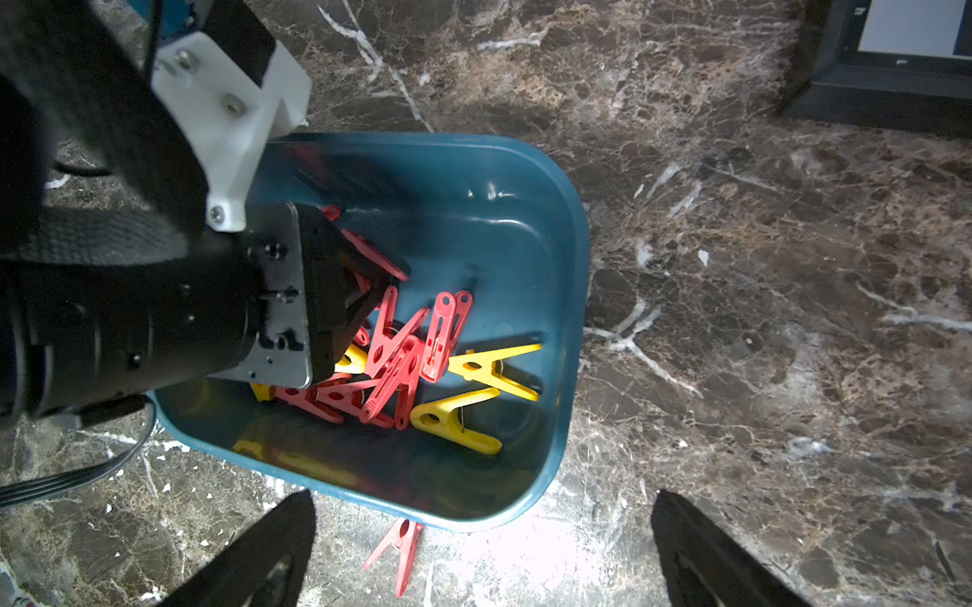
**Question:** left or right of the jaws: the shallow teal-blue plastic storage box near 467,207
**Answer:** left

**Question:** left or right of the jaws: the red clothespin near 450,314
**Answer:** left

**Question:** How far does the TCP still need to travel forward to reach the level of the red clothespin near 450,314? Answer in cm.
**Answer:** approx. 11.5cm

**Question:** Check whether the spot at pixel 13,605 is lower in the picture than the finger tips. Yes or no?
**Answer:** yes

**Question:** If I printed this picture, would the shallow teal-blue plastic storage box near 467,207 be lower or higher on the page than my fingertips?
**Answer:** higher

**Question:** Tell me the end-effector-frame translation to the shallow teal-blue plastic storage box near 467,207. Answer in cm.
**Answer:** left by 1.0cm, then up by 4.7cm, then forward by 15.6cm

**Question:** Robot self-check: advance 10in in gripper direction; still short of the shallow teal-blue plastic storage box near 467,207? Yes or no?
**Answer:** no

